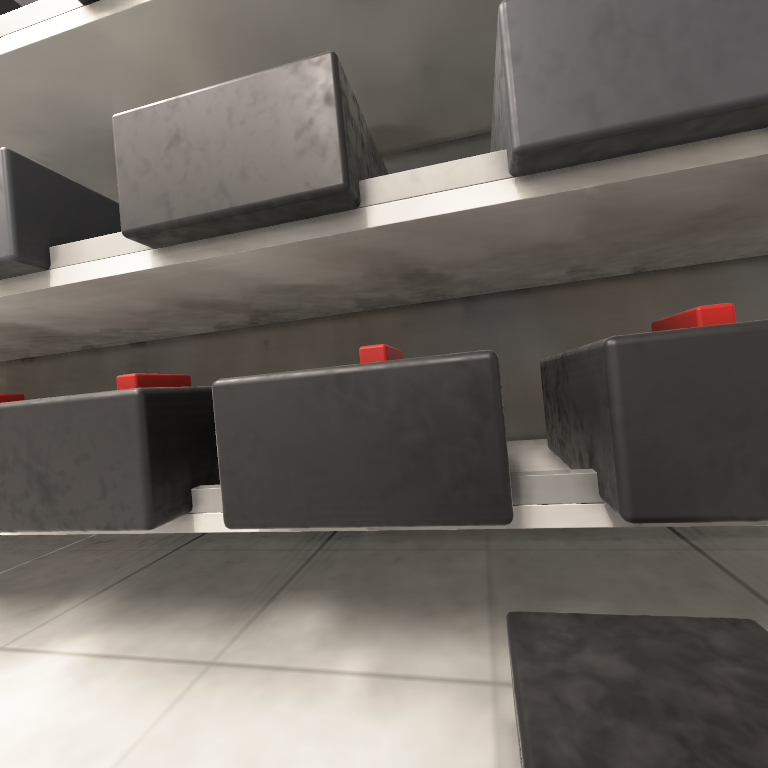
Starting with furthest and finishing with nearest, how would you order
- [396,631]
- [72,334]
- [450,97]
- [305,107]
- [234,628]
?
[72,334]
[450,97]
[234,628]
[396,631]
[305,107]

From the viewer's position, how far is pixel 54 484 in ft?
2.52

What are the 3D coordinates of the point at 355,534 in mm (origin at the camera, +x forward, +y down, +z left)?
(1593, 589, 112)

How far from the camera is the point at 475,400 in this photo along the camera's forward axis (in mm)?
594

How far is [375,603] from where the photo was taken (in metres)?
1.06

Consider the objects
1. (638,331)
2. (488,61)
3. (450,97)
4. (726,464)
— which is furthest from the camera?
(638,331)

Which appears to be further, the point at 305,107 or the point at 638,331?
the point at 638,331

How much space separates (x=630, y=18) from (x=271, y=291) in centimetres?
88.7

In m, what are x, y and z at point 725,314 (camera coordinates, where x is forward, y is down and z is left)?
(0.703, -0.120, -0.589)

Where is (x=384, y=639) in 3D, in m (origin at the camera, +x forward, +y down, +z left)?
(0.908, 0.570, -0.001)

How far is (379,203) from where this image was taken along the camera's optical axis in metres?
0.74

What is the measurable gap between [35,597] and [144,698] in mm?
815

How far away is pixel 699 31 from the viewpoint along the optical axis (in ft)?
1.82

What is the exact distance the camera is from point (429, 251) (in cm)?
90.1

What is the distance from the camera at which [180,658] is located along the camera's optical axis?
2.979ft

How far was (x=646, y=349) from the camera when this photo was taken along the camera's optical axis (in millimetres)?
543

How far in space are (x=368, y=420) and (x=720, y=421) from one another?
1.541 ft

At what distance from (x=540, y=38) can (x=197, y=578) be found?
1.59 m

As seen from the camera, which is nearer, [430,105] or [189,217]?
[189,217]

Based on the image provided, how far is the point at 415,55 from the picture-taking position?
1.04m

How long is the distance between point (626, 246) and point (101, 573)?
6.353ft

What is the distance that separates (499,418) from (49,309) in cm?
119.5

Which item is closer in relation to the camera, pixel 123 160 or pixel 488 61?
pixel 123 160
